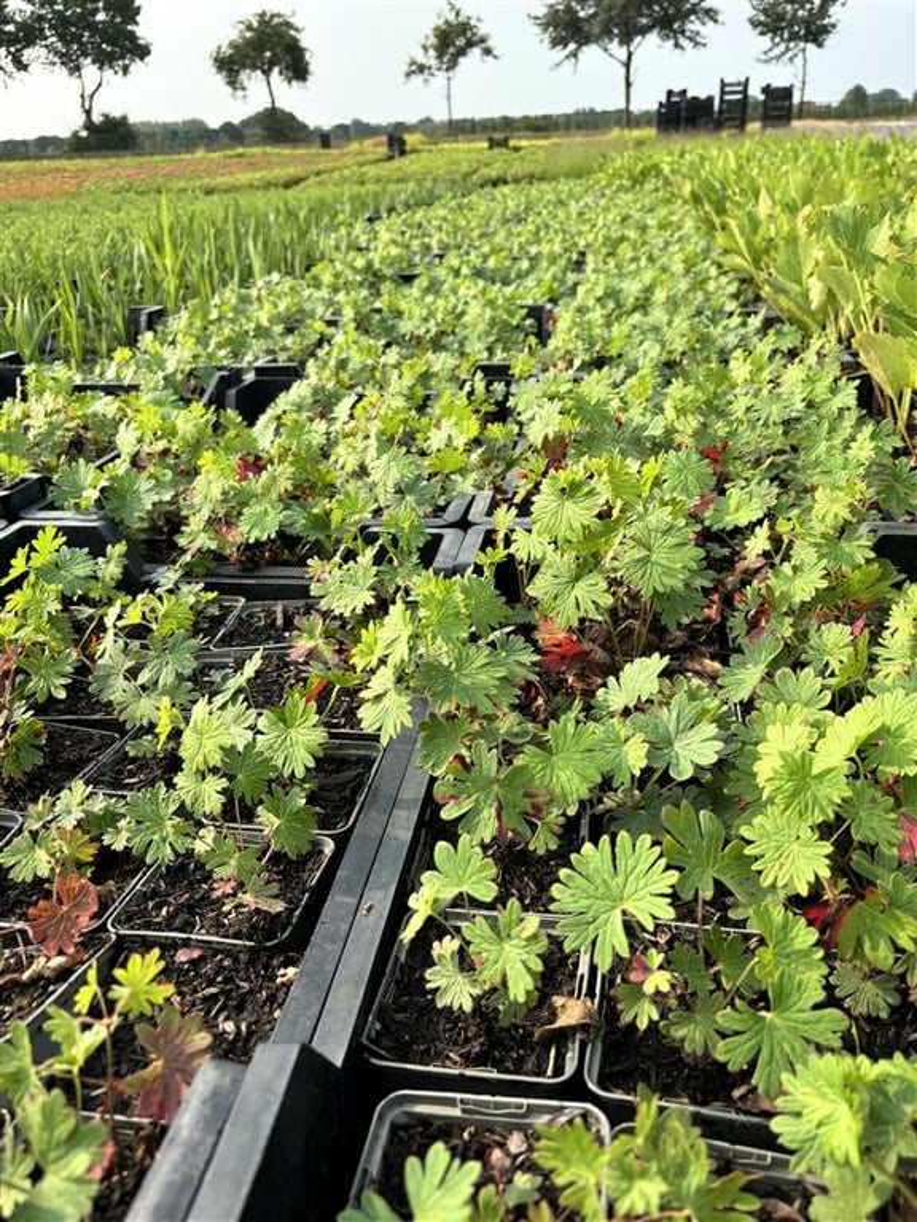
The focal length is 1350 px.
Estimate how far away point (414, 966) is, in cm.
56.8
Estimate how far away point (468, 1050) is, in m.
0.53
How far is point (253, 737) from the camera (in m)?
0.62
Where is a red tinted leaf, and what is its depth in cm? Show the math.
Location: (167, 1063)
Opposite edges: (148, 1117), (188, 1014)
Size in pixels = √((188 − 148)² + (1117 − 1014)²) = 110 px
Actual size ≈ 3.9 cm
Depth = focal length × actual size ÷ size in pixels = 1350 × 3.9 ÷ 110 = 47.9 cm
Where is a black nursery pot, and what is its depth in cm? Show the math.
Location: (452, 1128)
Opposite edges: (363, 1148), (593, 1106)
Size in pixels = √((593 − 363)² + (1148 − 1106)²) = 234 px
Actual size ≈ 8.6 cm
Depth = focal length × actual size ÷ size in pixels = 1350 × 8.6 ÷ 234 = 49.6 cm
